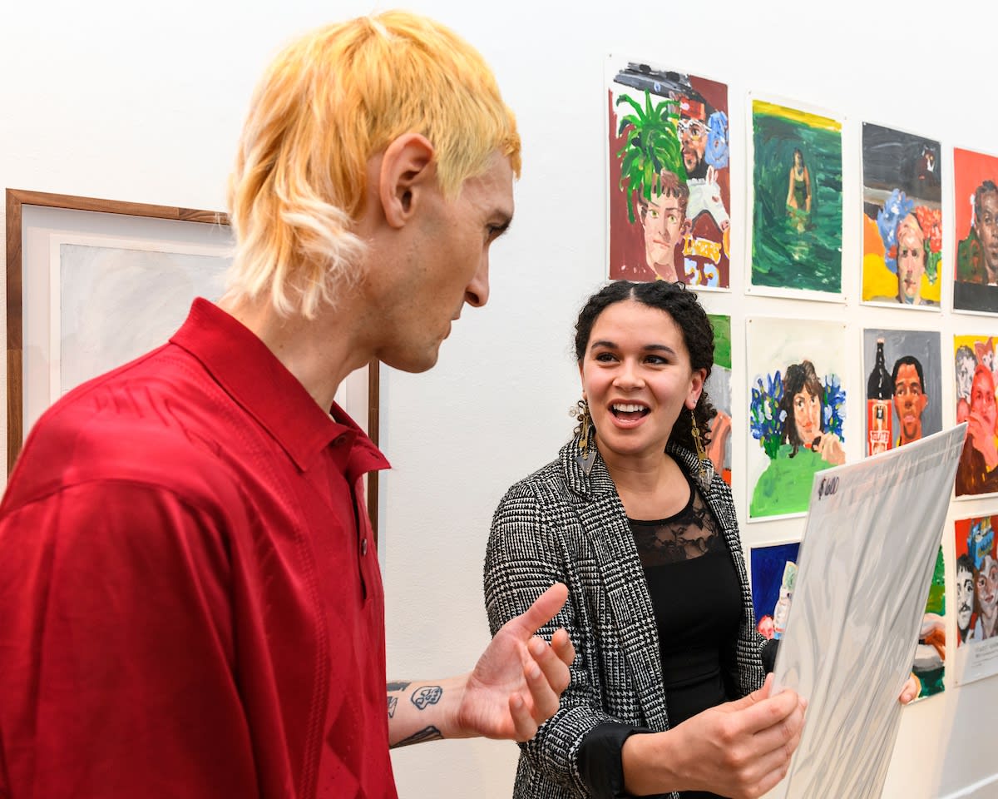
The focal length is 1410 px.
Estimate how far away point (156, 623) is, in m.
1.23
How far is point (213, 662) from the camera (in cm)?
125.4
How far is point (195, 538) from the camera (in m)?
1.25
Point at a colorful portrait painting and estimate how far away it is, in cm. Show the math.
Pixel: (669, 176)
Edges: (657, 68), (679, 280)
Size in pixels = √((679 - 657)² + (280 - 68)²) = 213 px
Actual size ≈ 40.2 cm
Depth = focal length × actual size / size in pixels = 1410 × 40.2 / 213 = 266.1 cm
